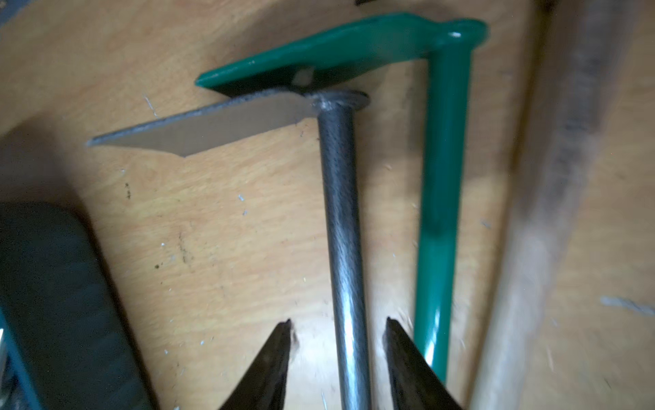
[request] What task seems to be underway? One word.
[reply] Grasping
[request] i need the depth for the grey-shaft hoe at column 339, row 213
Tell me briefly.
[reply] 12.7 centimeters.
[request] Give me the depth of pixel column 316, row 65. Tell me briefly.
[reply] Around 11.8 centimeters.
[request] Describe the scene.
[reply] Two hoe-like tools, one dark grey and one green, lie side by side on a light wooden surface. A blurry wooden rod is on the right, and a dark padded object sits at the left edge. Two black gripper fingers reach in from the bottom, on either side of the grey shaft.
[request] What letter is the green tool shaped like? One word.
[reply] L
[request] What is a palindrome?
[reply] A palindrome is a word or phrase that reads the same forwards and backwards, such as "level".
